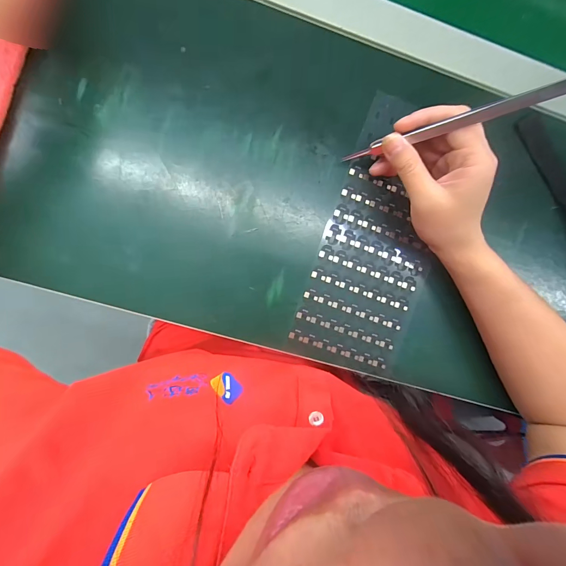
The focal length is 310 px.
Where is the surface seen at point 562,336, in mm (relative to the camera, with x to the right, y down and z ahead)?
(240, 45, 267)

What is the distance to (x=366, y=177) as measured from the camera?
0.949 ft

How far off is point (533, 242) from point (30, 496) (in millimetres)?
431

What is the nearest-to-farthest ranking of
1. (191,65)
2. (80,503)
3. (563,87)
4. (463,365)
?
1. (80,503)
2. (563,87)
3. (191,65)
4. (463,365)

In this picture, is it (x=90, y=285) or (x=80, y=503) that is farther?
(x=90, y=285)

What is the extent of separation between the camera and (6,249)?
0.27 m

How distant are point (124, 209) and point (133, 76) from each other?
0.382ft

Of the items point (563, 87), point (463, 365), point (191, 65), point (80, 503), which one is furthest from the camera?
point (463, 365)

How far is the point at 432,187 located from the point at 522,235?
156 mm

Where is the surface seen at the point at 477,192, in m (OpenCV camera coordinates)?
(0.146, -0.069, 0.229)

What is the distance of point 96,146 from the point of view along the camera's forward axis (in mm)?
266

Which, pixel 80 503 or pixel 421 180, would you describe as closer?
pixel 80 503

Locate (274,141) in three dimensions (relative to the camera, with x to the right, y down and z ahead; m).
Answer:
(-0.008, -0.131, 0.279)

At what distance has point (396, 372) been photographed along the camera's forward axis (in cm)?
31.5

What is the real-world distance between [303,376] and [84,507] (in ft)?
0.58

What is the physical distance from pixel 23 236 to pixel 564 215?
20.51 inches

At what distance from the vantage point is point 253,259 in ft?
0.95

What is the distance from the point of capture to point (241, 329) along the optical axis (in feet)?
0.95

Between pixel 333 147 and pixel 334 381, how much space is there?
217 mm

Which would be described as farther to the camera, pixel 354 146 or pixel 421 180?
pixel 354 146

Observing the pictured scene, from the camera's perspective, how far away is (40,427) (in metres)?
0.17

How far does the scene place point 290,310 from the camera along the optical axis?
0.30m

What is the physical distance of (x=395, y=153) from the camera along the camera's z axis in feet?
0.78
